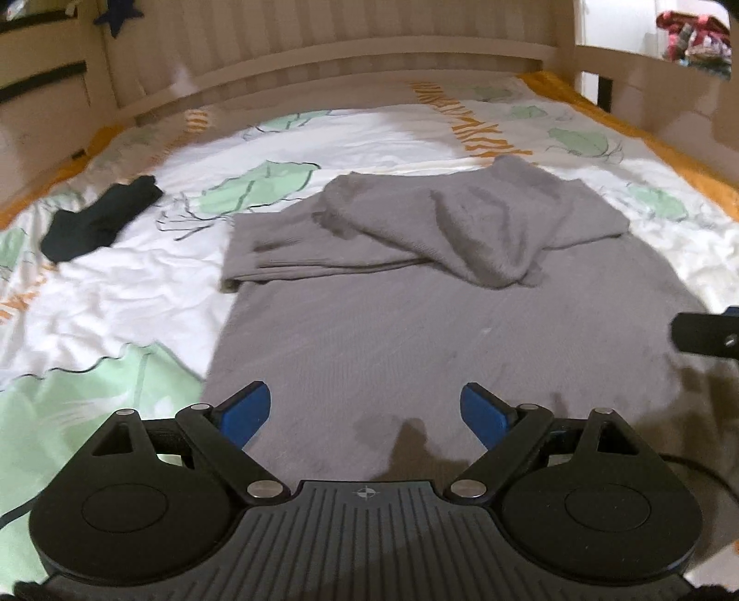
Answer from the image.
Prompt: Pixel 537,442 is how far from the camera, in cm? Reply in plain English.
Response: Looking through the camera, pixel 537,442 is about 7.4 centimetres away.

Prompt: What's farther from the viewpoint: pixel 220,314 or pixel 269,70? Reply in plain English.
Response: Of the pair pixel 220,314 and pixel 269,70, the one farther out is pixel 269,70.

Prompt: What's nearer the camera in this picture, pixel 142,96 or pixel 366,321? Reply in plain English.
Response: Of pixel 142,96 and pixel 366,321, the camera is closer to pixel 366,321.

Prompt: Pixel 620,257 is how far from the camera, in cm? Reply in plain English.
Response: Measured from the camera, pixel 620,257 is 26.7 centimetres away.

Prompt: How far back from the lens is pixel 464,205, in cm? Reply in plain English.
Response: The depth of pixel 464,205 is 31.0 centimetres.

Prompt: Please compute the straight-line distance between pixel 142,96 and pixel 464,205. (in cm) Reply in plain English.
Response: The Euclidean distance from pixel 142,96 to pixel 464,205 measures 149.0 centimetres.

